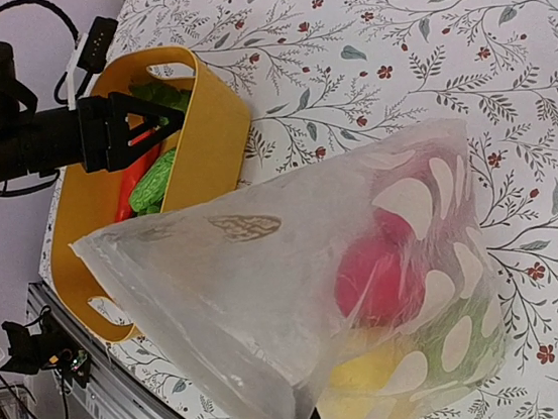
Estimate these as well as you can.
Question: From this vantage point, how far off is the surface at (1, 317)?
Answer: 0.599 metres.

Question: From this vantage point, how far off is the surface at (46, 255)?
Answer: 0.618 metres.

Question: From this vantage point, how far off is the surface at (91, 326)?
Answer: 0.321 metres.

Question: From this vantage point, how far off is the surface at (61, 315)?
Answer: 0.564 metres.

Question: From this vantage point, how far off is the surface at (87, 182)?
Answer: 0.410 metres.

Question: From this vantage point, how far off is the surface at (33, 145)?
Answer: 0.240 metres.

